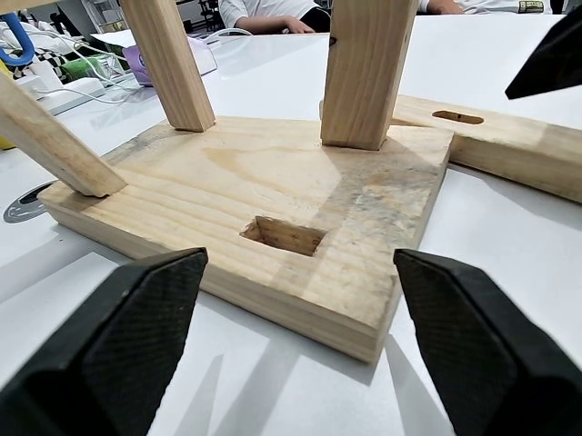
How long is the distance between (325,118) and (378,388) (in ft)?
0.448

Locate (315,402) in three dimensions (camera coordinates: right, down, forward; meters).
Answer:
(0.006, 0.055, 0.092)

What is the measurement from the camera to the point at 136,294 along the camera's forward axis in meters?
0.061

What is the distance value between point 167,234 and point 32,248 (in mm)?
130

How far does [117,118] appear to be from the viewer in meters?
0.387

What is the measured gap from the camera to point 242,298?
11.7 cm

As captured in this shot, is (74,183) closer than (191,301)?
No

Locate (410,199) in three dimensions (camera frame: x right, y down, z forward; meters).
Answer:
(0.051, -0.017, 0.123)

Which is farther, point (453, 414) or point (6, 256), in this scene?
point (6, 256)

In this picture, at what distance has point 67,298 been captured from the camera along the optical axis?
14.5 centimetres

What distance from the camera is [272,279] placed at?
0.332ft

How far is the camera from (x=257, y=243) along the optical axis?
11.6 centimetres

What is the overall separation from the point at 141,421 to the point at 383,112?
0.157 m

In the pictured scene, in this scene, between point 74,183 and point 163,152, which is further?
point 163,152

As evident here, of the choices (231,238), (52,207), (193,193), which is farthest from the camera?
(52,207)

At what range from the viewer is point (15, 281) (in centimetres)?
16.3

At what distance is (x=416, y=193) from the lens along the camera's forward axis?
0.125 meters

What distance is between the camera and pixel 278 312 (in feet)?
0.354

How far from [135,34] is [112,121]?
23.5cm

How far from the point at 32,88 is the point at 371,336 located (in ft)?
2.077

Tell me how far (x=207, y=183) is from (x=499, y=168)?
16.6cm

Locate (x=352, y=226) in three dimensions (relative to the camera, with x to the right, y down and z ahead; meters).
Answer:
(0.023, -0.005, 0.115)

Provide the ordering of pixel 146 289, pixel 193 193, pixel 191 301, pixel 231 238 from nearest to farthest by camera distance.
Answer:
1. pixel 146 289
2. pixel 191 301
3. pixel 231 238
4. pixel 193 193
